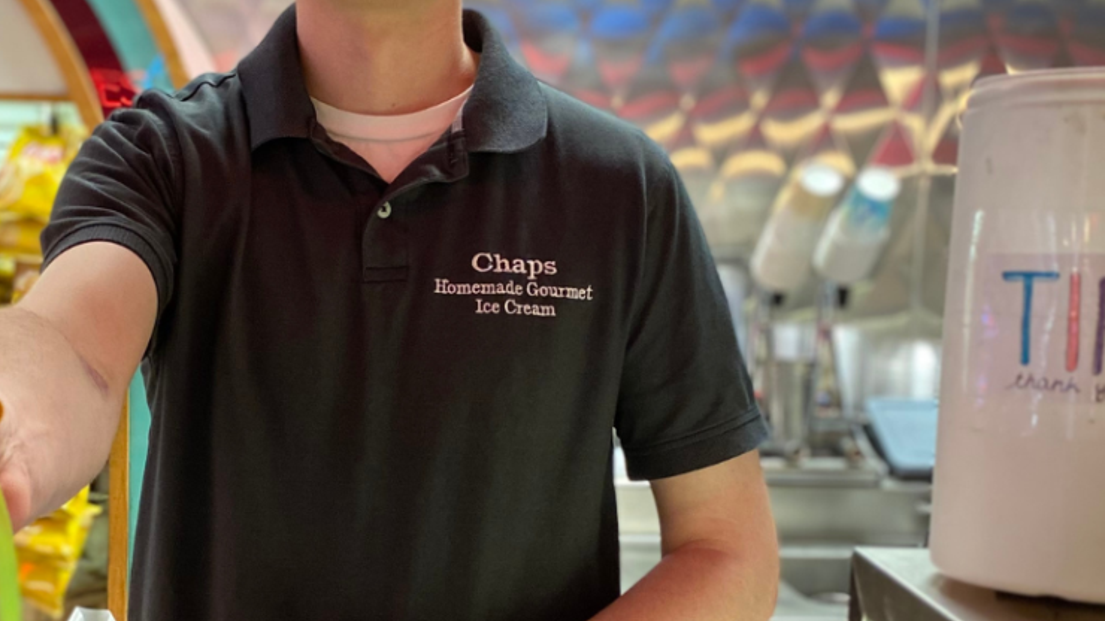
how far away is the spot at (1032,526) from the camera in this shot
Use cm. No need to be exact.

131 centimetres.

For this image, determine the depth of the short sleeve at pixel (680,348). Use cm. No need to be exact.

167 centimetres.

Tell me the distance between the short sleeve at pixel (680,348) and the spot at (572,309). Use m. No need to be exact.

0.10 metres.

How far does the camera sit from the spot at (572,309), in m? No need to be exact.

1.64 metres.

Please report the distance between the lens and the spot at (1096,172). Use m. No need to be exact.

1.27 metres.

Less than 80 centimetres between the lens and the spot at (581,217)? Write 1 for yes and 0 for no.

0

